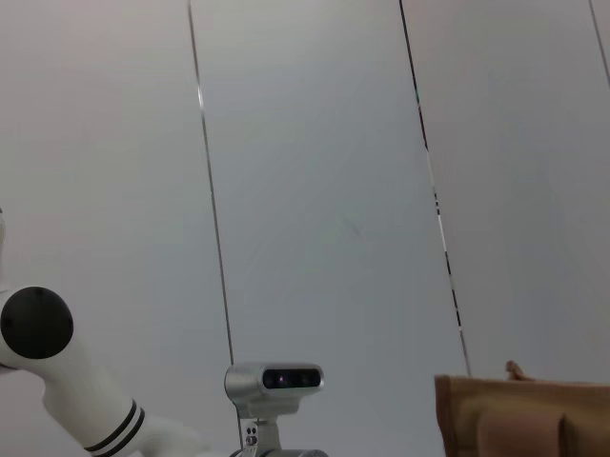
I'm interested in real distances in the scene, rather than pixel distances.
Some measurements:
Q1. I'd like to know the distance between pixel (x=585, y=342) and pixel (x=122, y=85).
A1. about 71.6 centimeters

Q2. What's the camera's distance to pixel (x=382, y=337)?
A2. about 91.6 centimeters

Q3. Give me the range from the camera to pixel (x=122, y=85).
A3. about 84.1 centimeters

Q4. Is pixel (x=414, y=393) farther from the camera than pixel (x=20, y=274), or is it the other way around?
A4. pixel (x=414, y=393)

Q5. How far is pixel (x=585, y=342) from where the picture was taken?
A5. about 72.6 centimeters

Q6. Work out how far pixel (x=150, y=241) is from the camera's viewpoint.
A6. about 82.4 centimeters

Q7. I'd like the distance from the camera to pixel (x=478, y=88).
A7. about 86.2 centimeters

Q8. What's the length of the vector from pixel (x=20, y=274) to pixel (x=414, y=393)?
A8. about 60.0 centimeters

